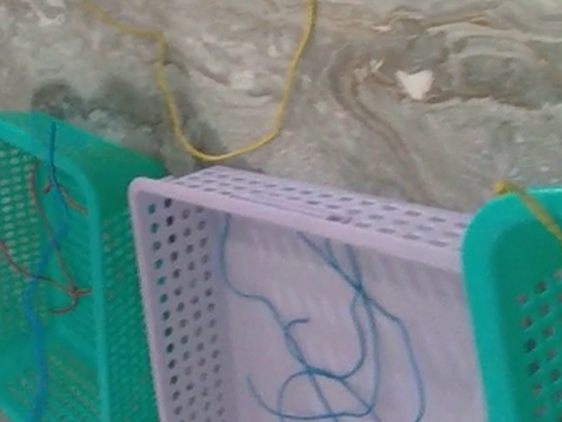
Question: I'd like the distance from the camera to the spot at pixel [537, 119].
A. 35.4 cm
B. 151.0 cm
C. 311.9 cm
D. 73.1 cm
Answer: A. 35.4 cm

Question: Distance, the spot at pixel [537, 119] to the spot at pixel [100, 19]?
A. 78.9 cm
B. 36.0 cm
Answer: B. 36.0 cm

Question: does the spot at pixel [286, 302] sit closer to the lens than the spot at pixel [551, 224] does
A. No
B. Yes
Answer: A. No

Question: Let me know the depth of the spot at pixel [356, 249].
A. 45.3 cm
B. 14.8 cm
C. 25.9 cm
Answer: A. 45.3 cm

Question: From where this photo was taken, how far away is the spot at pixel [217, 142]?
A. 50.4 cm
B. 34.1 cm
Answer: A. 50.4 cm

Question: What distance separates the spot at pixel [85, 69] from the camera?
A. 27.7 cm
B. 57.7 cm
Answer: B. 57.7 cm

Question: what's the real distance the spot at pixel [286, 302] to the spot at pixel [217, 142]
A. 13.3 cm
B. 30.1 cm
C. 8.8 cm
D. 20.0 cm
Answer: A. 13.3 cm

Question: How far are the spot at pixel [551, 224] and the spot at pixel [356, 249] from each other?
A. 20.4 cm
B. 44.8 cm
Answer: A. 20.4 cm

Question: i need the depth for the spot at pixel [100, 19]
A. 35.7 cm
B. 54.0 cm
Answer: B. 54.0 cm

